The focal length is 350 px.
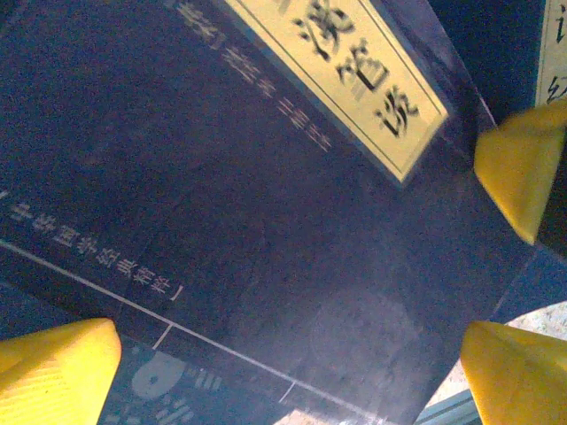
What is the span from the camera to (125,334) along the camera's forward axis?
0.314ft

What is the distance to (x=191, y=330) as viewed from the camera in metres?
0.102

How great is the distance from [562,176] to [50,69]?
0.133m

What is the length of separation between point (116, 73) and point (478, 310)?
0.533ft

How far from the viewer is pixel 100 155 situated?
0.082m

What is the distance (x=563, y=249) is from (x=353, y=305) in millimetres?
66

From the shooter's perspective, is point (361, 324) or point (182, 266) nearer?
point (182, 266)

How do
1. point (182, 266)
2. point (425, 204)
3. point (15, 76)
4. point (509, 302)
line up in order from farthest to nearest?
point (509, 302), point (425, 204), point (182, 266), point (15, 76)

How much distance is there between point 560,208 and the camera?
0.098 metres

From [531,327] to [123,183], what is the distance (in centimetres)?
23.3

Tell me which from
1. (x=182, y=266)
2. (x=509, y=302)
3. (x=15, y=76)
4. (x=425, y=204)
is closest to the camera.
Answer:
(x=15, y=76)

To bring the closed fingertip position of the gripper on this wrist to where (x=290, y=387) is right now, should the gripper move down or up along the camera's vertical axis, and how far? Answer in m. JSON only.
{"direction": "down", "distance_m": 0.028}

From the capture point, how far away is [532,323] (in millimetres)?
202

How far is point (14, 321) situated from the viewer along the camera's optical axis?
86mm

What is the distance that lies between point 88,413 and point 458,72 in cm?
14.6

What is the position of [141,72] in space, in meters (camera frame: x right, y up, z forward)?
(-0.034, 0.033, 0.081)

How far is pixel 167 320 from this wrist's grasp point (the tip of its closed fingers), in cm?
3.5

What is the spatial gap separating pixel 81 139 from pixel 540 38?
6.75 inches

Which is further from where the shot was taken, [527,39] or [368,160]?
[527,39]

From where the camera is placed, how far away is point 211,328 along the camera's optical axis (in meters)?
0.103

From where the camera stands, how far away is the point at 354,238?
115 mm

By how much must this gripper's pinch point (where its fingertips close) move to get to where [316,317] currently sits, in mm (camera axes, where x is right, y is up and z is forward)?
(10, -2, 24)

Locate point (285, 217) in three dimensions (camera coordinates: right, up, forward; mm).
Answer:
(1, -2, 104)

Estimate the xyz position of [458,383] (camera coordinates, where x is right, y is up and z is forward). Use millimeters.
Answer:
(95, -93, 185)

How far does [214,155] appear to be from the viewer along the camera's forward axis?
0.092 m

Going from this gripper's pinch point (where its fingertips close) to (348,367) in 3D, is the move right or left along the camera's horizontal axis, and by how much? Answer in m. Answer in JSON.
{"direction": "right", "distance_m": 0.023}

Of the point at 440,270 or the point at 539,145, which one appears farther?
the point at 440,270
